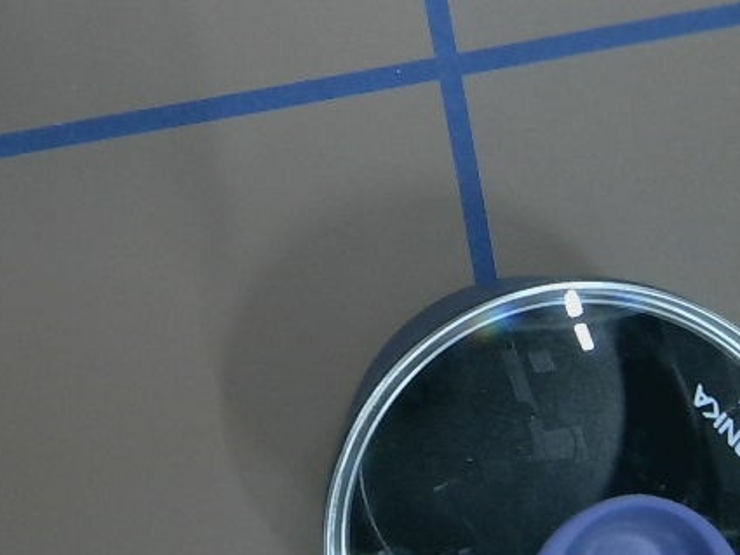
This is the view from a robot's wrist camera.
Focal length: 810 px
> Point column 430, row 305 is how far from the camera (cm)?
About 35.7 cm
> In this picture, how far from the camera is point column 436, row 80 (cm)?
About 35.2 cm
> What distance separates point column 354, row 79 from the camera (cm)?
About 35.1 cm
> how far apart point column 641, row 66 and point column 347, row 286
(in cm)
About 16.2 cm
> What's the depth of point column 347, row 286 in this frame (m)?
About 0.358 m
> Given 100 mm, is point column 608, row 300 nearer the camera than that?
No
